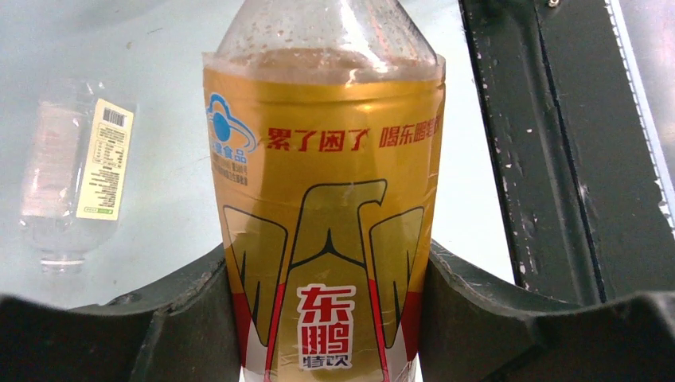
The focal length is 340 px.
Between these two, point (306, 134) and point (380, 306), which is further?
point (380, 306)

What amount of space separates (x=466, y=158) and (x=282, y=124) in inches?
11.77

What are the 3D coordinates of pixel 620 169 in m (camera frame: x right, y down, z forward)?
(0.243, -0.019, 0.294)

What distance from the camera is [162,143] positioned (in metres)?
0.433

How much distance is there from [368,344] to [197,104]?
1.349 feet

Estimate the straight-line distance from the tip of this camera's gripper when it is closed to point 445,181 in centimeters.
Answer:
21.6

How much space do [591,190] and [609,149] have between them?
1.57 inches

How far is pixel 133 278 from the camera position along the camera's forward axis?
41.6cm

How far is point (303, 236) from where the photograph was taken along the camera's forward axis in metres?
0.079

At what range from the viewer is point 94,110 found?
387 millimetres

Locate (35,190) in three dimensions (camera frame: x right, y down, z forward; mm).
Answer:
(-349, -1, 389)

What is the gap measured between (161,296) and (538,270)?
0.316 meters

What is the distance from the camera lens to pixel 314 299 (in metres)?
0.087

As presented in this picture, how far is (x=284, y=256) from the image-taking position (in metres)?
0.082

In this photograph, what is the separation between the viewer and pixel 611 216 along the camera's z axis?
290 millimetres

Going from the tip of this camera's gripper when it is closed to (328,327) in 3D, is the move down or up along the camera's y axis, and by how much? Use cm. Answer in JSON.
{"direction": "down", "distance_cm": 1.9}

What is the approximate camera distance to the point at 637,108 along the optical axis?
0.298 metres

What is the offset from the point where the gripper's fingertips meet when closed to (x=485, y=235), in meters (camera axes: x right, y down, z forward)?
(0.139, 0.024, 0.170)

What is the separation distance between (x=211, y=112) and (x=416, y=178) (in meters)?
0.049

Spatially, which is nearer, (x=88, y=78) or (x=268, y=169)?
(x=268, y=169)

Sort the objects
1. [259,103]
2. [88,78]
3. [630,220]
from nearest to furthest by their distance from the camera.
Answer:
[259,103] < [630,220] < [88,78]

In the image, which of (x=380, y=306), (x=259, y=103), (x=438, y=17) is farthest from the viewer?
(x=438, y=17)

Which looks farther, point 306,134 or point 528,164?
point 528,164

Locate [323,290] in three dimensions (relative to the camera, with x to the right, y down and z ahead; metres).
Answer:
(-0.004, 0.025, 0.086)

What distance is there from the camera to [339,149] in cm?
7.0

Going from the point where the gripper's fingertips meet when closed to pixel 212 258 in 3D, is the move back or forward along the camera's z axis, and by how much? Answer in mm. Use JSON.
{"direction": "back", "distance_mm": 47}

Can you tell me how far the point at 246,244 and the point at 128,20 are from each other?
1.800 feet
